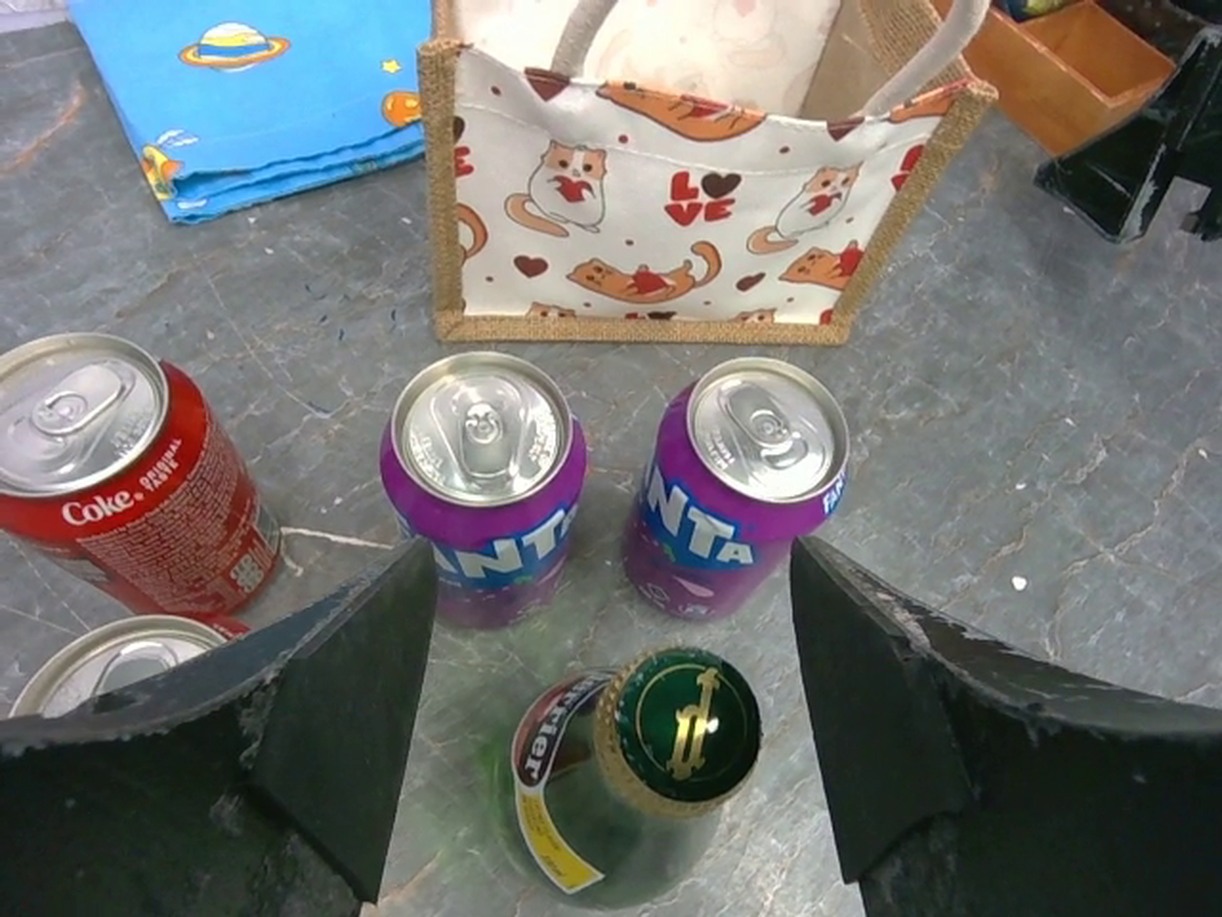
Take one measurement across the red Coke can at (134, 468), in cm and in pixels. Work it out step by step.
Physical size ≈ 6.7 cm
Edges: (73, 570), (188, 379)
Size in the image = √((188 − 73)² + (570 − 379)²) = 223 px
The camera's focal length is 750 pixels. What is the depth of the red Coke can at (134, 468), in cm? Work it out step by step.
Distance from the camera = focal length × physical size ÷ size in the image = 750 × 6.7 ÷ 223 = 22.5 cm
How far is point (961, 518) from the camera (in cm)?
36.8
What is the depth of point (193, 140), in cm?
39.2
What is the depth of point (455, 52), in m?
0.245
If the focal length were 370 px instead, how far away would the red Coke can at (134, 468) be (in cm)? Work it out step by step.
Distance from the camera = focal length × physical size ÷ size in the image = 370 × 6.7 ÷ 223 = 11.1 cm
